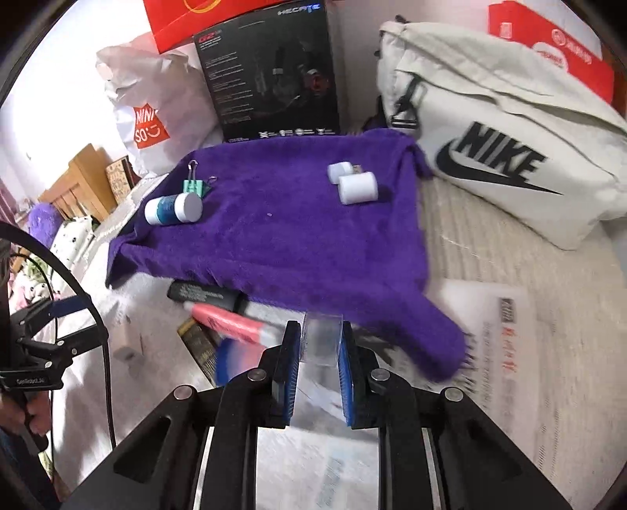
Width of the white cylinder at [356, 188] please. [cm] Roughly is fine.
Something like 4 centimeters.

